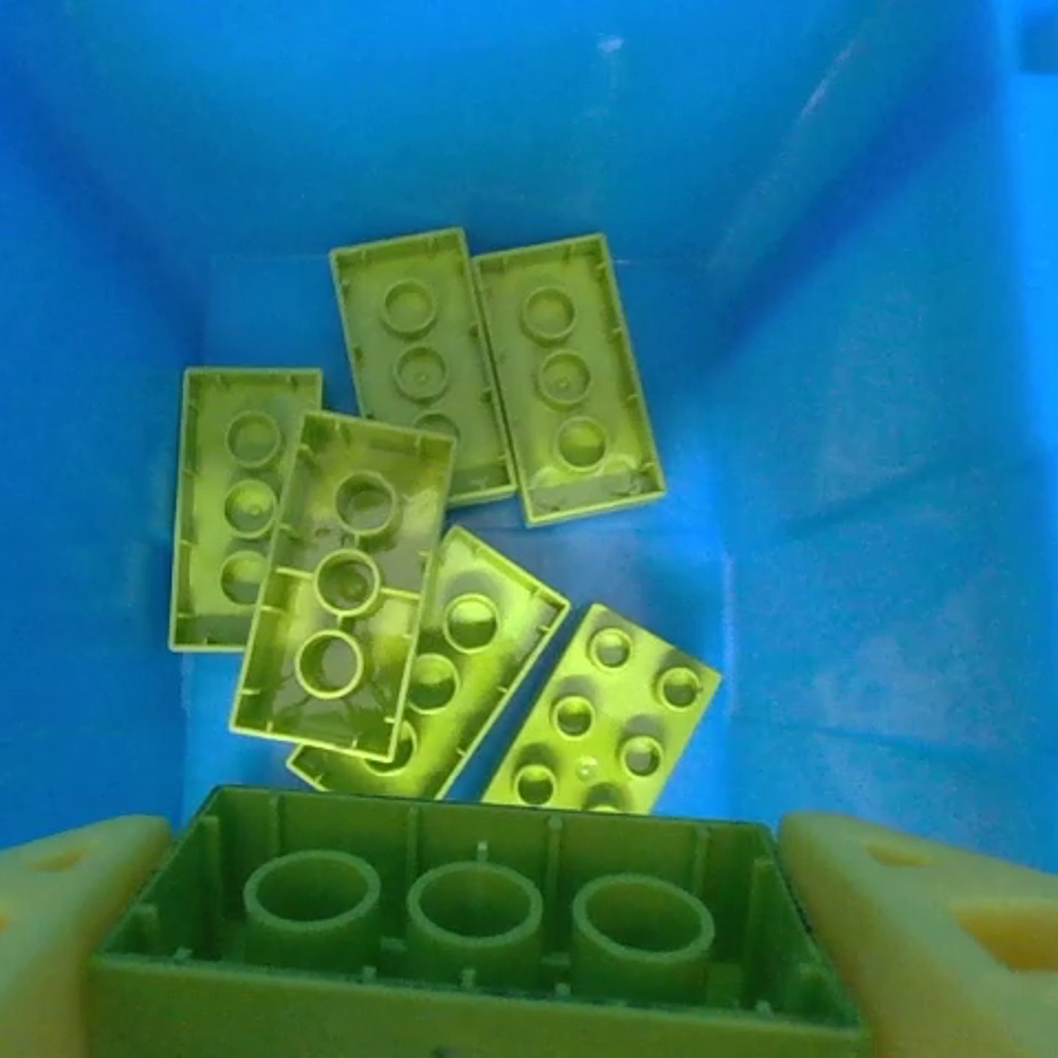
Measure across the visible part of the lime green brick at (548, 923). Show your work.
True size ≈ 6.3 cm
Endpoints: (120, 923), (803, 923)
Size in pixels = 803 − 120 = 683 px
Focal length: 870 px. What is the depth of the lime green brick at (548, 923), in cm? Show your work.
Distance from the camera = focal length × true size / size in pixels = 870 × 6.3 / 683 = 8.0 cm
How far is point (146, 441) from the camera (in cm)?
17.2
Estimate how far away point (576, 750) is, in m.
0.180
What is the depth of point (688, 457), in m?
0.208
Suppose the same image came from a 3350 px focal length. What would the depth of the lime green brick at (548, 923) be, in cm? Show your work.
Distance from the camera = focal length × true size / size in pixels = 3350 × 6.3 / 683 = 30.9 cm
